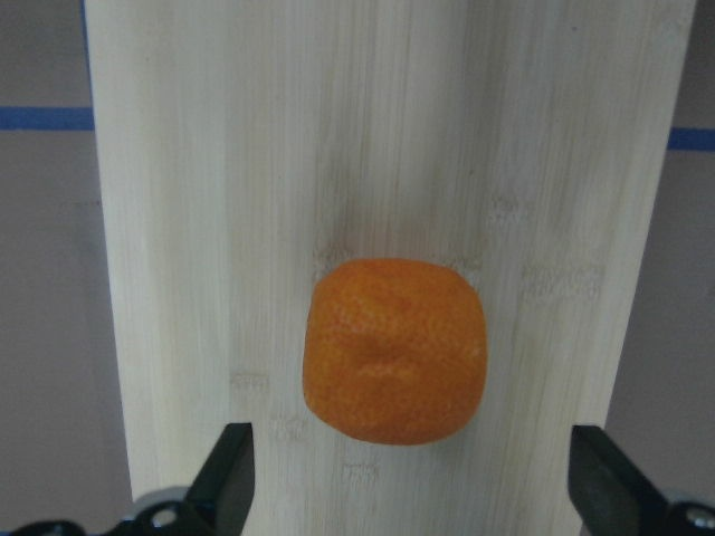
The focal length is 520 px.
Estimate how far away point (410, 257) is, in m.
0.233
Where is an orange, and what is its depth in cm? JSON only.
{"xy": [396, 356], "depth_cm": 17.7}
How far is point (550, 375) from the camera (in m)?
0.253
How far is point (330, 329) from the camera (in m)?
0.185
